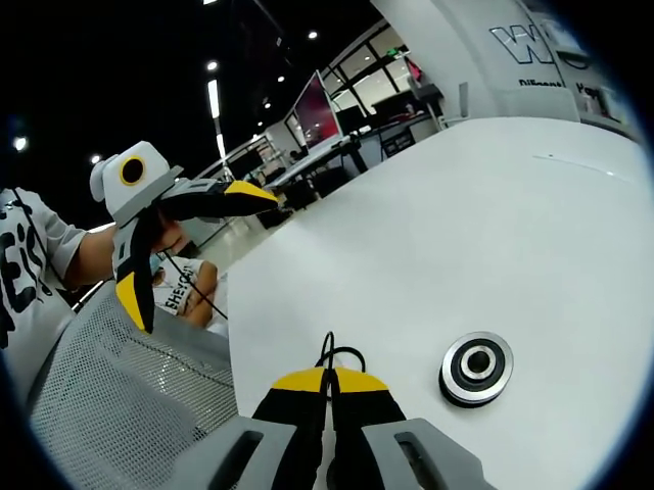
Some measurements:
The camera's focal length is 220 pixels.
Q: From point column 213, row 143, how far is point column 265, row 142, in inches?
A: 50 in
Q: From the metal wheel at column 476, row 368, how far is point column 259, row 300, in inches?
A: 11 in
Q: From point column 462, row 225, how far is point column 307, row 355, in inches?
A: 8 in
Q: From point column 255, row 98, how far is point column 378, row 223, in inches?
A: 182 in
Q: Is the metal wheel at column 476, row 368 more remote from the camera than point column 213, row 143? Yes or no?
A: no
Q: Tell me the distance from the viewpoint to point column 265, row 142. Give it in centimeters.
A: 448 cm
